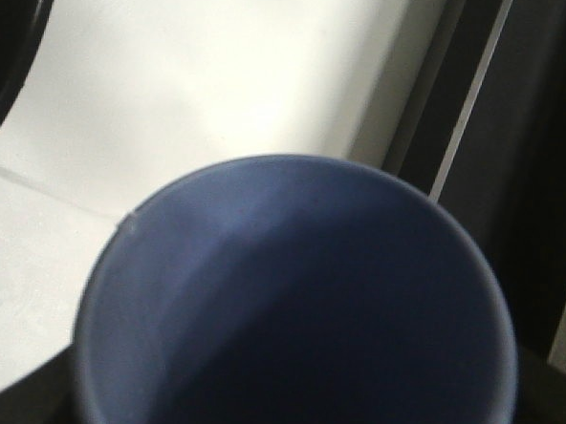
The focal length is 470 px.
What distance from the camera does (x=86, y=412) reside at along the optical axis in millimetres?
77

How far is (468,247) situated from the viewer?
0.320 feet

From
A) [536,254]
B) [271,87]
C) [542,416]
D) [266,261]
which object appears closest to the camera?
[542,416]

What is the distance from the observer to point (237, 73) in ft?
1.170

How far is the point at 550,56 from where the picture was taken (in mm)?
339

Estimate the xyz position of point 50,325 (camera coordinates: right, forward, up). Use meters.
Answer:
(-0.163, 0.336, -0.079)

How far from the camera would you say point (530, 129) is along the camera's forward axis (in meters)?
0.334

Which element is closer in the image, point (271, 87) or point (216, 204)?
point (216, 204)

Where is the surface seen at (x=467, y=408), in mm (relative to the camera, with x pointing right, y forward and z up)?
(33, 86, -36)

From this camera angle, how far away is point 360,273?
0.425ft

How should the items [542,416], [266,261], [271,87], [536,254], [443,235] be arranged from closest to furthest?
1. [542,416]
2. [443,235]
3. [266,261]
4. [536,254]
5. [271,87]

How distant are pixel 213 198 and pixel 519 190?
285 mm

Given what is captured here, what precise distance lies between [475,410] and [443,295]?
2.9cm

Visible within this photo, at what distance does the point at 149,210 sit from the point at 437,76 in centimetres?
25.3

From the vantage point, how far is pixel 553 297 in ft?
0.978

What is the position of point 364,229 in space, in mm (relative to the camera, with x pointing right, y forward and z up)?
(21, 122, -5)

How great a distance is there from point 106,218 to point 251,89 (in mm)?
144

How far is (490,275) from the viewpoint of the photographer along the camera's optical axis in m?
0.093

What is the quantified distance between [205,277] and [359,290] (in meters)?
0.043

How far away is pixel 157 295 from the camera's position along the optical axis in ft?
0.370

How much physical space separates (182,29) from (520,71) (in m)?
0.252

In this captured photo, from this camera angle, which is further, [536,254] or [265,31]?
[265,31]

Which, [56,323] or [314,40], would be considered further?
[314,40]
